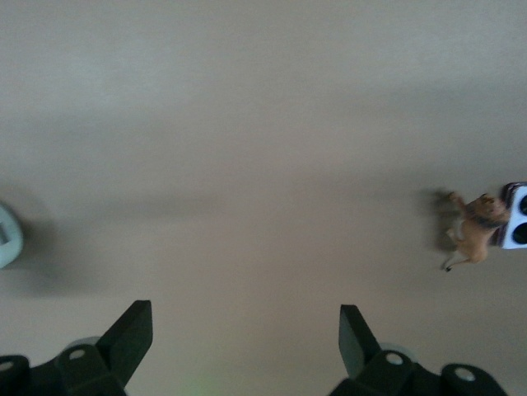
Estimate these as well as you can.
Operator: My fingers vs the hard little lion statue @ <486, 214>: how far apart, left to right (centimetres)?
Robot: right: 25.0
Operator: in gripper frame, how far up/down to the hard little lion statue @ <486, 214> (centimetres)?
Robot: up: 3.3
